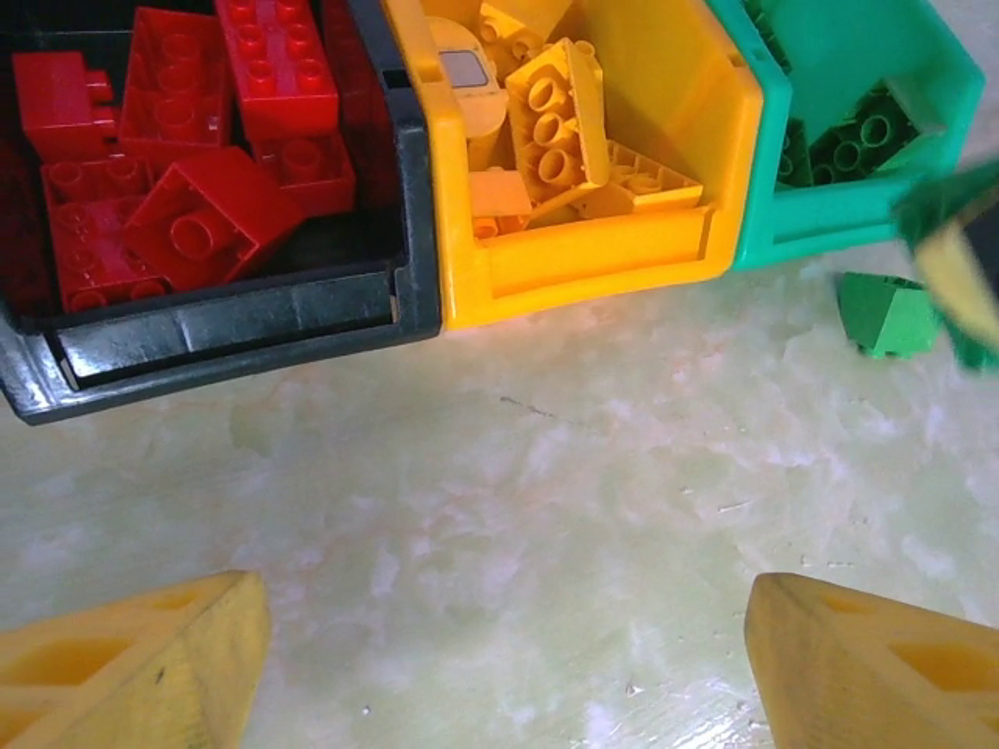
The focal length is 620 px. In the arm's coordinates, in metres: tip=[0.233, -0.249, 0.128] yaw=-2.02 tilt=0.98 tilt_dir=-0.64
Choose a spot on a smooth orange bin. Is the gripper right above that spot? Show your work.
Smooth orange bin: pixel (681, 92)
Spot straight below the gripper: (412, 613)
Error right in the image ≈ 0.080 m
Error up in the image ≈ 0.184 m
Image right, in the arm's axes = (cos(yaw), sin(yaw)) = (cos(-2.02), sin(-2.02)) = (-0.434, -0.901)
Image up, in the arm's axes = (-sin(yaw), cos(yaw)) = (0.901, -0.434)
Move = error right × image right + error up × image up = 0.080 × (-0.434, -0.901) + 0.184 × (0.901, -0.434) = (0.131, -0.152) m
Goal = tip + move = (0.233, -0.249) + (0.131, -0.152) = (0.364, -0.401) m
Length of the move = √(0.131² + (-0.152)²) = 0.201 m
Lined up (within 0.02 m)? 0.201 ≥ 0.02, so no
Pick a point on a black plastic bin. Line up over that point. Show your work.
Black plastic bin: pixel (351, 287)
Spot straight below the gripper: (412, 613)
Error right in the image ≈ -0.031 m
Error up in the image ≈ 0.088 m
Image right, in the arm's axes = (cos(yaw), sin(yaw)) = (cos(-2.02), sin(-2.02)) = (-0.434, -0.901)
Image up, in the arm's axes = (-sin(yaw), cos(yaw)) = (0.901, -0.434)
Move = error right × image right + error up × image up = -0.031 × (-0.434, -0.901) + 0.088 × (0.901, -0.434) = (0.093, -0.010) m
Goal = tip + move = (0.233, -0.249) + (0.093, -0.010) = (0.326, -0.259) m
Length of the move = √(0.093² + (-0.010)²) = 0.094 m
Lined up to begin with (within 0.02 m)? 0.094 ≥ 0.02, so no
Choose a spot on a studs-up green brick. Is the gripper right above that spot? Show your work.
Studs-up green brick: pixel (890, 319)
Spot straight below the gripper: (412, 613)
Error right in the image ≈ 0.196 m
Error up in the image ≈ 0.123 m
Image right, in the arm's axes = (cos(yaw), sin(yaw)) = (cos(-2.02), sin(-2.02)) = (-0.434, -0.901)
Image up, in the arm's axes = (-sin(yaw), cos(yaw)) = (0.901, -0.434)
Move = error right × image right + error up × image up = 0.196 × (-0.434, -0.901) + 0.123 × (0.901, -0.434) = (0.026, -0.230) m
Goal = tip + move = (0.233, -0.249) + (0.026, -0.230) = (0.259, -0.479) m
Length of the move = √(0.026² + (-0.230)²) = 0.231 m
Lined up (within 0.02 m)? 0.231 ≥ 0.02, so no
